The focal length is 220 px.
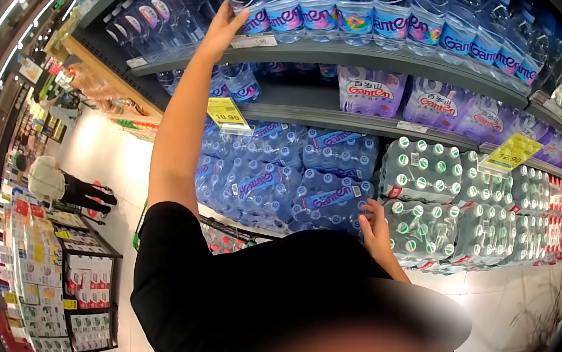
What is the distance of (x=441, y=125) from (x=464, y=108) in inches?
4.28

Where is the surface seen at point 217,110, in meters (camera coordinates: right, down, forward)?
(-0.235, -0.242, 0.753)

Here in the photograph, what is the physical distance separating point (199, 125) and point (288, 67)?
514mm

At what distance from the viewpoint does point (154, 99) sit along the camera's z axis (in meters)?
0.757

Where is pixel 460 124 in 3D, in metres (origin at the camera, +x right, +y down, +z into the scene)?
(0.565, -0.145, 0.485)

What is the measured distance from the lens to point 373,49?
35.0 cm

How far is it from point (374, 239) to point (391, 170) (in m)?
0.255

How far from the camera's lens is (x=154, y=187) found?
29.8cm

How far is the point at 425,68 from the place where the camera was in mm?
369

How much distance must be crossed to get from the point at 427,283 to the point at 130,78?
2.229 meters

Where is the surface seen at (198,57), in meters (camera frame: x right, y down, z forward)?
(-0.150, -0.215, 0.330)

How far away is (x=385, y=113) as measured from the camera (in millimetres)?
574

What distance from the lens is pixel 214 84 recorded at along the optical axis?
68.7cm

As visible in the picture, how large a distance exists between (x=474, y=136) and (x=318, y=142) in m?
0.583

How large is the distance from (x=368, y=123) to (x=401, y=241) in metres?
0.382

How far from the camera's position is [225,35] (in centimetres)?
33.0

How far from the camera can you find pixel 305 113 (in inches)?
30.99

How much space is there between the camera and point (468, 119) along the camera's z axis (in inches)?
17.61
